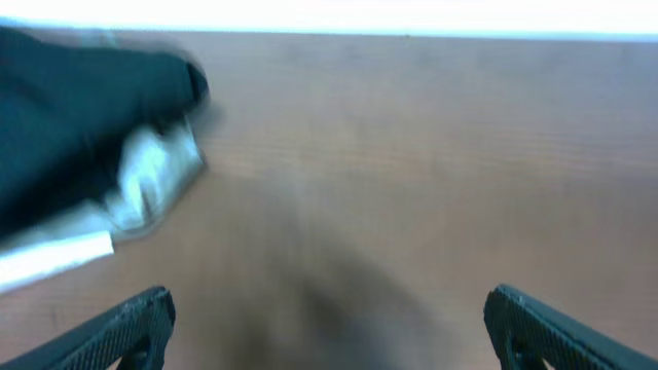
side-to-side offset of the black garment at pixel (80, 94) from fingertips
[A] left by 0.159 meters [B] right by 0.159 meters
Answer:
A
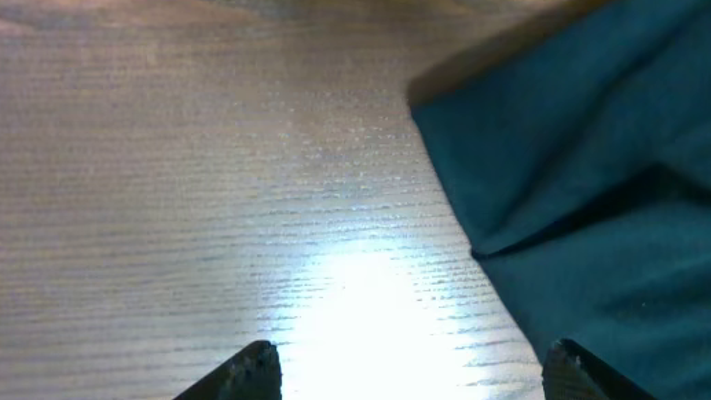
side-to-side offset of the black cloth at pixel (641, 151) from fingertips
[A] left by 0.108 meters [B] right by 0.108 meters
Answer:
B
